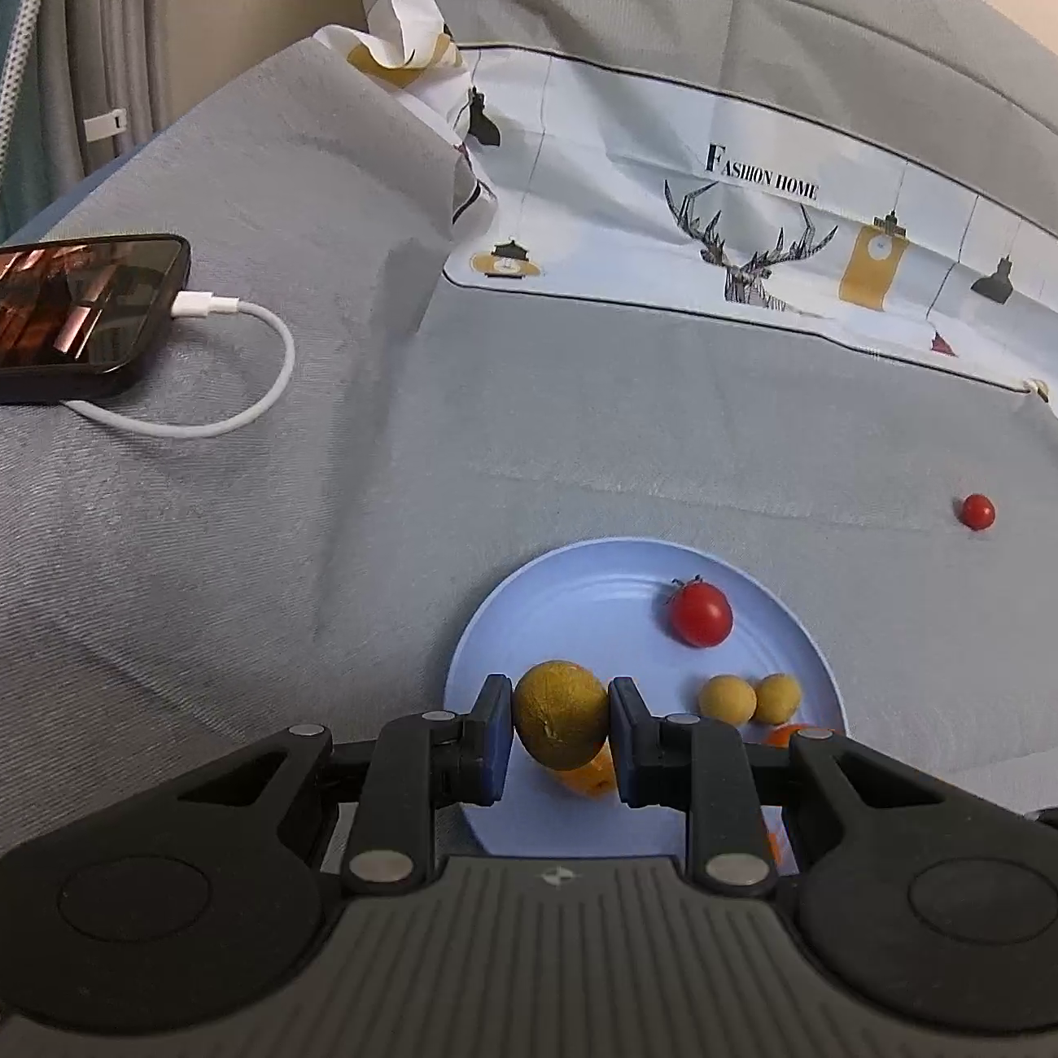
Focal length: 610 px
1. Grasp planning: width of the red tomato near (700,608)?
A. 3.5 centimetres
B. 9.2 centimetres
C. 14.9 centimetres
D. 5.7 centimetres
A
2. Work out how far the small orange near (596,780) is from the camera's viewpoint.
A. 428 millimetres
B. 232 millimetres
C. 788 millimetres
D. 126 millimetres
B
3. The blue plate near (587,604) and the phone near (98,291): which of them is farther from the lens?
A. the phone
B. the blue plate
B
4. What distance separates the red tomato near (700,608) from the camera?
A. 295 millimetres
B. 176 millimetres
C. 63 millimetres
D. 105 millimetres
A
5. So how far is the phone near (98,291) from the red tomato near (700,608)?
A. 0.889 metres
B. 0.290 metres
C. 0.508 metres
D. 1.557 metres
B
